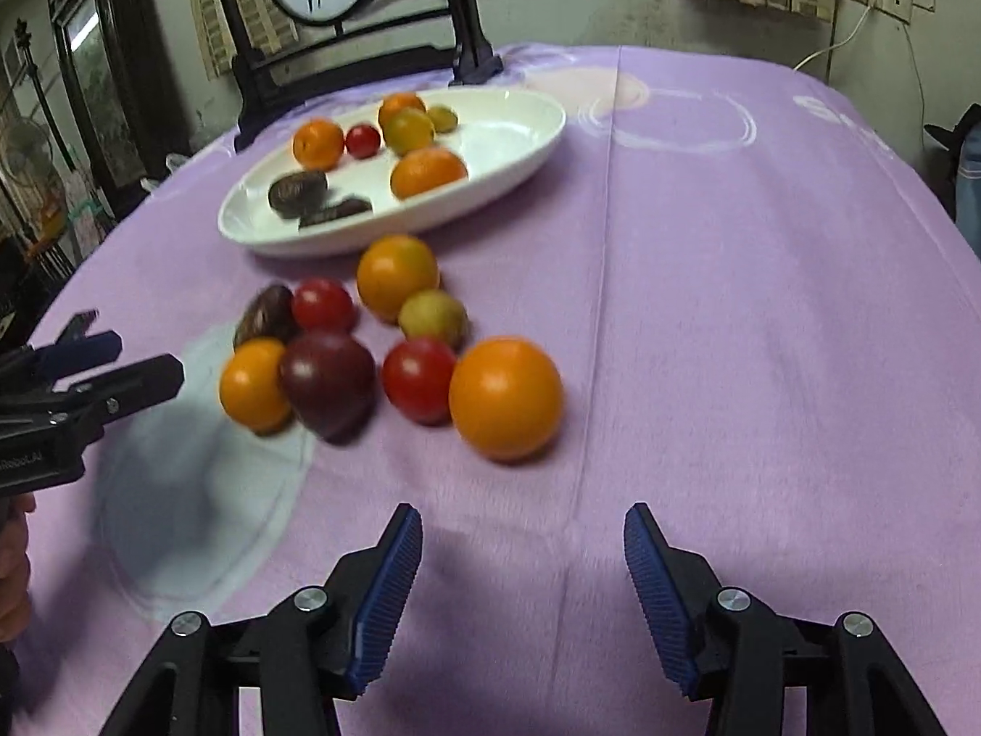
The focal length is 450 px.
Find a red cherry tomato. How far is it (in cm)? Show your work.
Position in the image: (419, 368)
Opposite edges: (411, 419), (422, 337)
Apparent span = sqrt((422 - 411)^2 + (419 - 337)^2) = 83 px
Actual span: about 2.9 cm
Depth = focal length * actual span / apparent span = 450 * 2.9 / 83 = 15.7 cm
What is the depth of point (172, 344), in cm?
21.8
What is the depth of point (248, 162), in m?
0.389
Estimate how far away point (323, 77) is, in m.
0.439
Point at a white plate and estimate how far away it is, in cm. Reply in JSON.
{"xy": [507, 133], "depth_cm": 29.5}
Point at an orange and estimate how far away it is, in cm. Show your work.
Position in the image: (504, 388)
Opposite edges: (506, 337), (506, 461)
Apparent span = 461 - 337 = 124 px
Actual span: about 3.8 cm
Depth = focal length * actual span / apparent span = 450 * 3.8 / 124 = 13.8 cm
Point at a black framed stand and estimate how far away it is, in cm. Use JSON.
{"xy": [471, 57], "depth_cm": 39.4}
